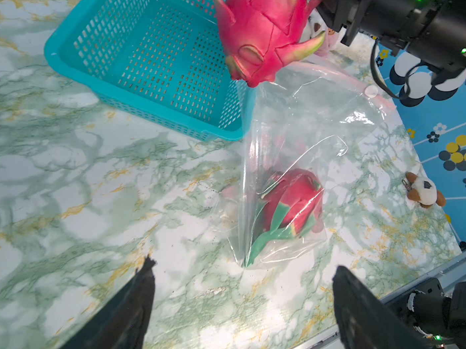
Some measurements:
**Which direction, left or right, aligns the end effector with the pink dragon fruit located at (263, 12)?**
right

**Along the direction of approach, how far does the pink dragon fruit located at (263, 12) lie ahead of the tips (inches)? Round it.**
approximately 7 in

